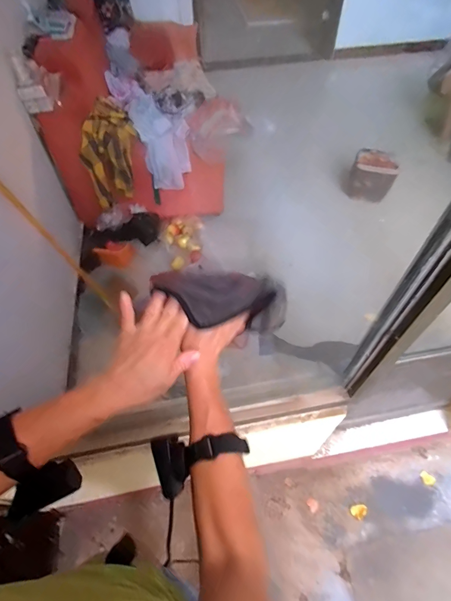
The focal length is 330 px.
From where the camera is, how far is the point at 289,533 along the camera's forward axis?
4.308 feet

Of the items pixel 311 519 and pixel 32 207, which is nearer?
pixel 311 519

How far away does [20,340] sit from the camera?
161.7cm

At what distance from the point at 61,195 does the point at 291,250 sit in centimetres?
140.7

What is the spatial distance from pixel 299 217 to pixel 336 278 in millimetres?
484

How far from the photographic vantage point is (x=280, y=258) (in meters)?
2.253

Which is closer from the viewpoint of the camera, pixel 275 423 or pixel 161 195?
pixel 275 423

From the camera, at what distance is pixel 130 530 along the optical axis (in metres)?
1.179

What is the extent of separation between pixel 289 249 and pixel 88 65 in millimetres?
1629

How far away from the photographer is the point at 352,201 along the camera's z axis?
2.173 m

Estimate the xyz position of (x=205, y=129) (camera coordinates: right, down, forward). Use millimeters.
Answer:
(-98, -858, 1652)

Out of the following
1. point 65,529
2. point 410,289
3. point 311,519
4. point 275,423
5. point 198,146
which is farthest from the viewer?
point 198,146

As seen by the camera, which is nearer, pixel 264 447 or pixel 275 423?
pixel 275 423

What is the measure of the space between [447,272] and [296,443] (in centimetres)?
95.7

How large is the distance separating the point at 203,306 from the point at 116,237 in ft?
4.936

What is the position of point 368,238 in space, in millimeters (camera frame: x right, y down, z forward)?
(980, -428, 2269)

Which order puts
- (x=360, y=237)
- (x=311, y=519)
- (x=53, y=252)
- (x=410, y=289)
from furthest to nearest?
1. (x=360, y=237)
2. (x=53, y=252)
3. (x=311, y=519)
4. (x=410, y=289)

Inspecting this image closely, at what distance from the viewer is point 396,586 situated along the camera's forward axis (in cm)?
117.3

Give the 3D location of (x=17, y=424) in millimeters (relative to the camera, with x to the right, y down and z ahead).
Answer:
(-213, 127, 338)

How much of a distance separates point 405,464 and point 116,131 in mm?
1973

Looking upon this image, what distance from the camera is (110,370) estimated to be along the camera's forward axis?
39.2cm

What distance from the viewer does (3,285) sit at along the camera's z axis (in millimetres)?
1475

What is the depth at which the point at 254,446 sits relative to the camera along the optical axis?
1.261 meters
